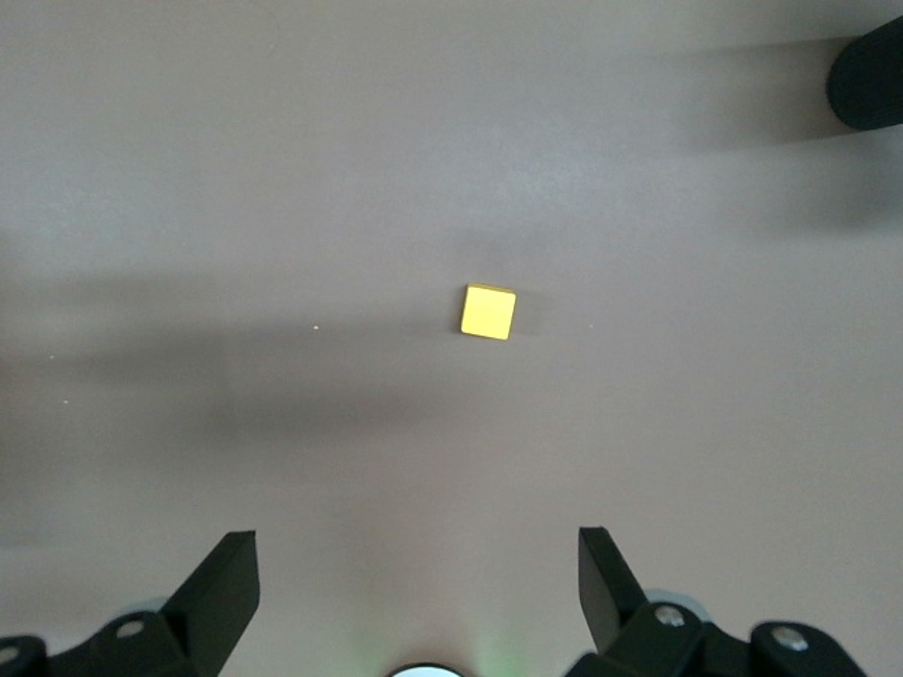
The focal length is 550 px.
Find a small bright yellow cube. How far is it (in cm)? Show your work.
Location: (487, 318)
Edge pixels: (483, 336), (492, 286)
Span in pixels = √((492 − 483)² + (336 − 286)²) = 51 px
Actual span ≈ 5.3 cm
Depth = focal length × actual span ÷ span in pixels = 550 × 5.3 ÷ 51 = 57.2 cm
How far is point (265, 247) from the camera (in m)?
0.607
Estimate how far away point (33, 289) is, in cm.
61.7
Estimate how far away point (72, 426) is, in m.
0.648
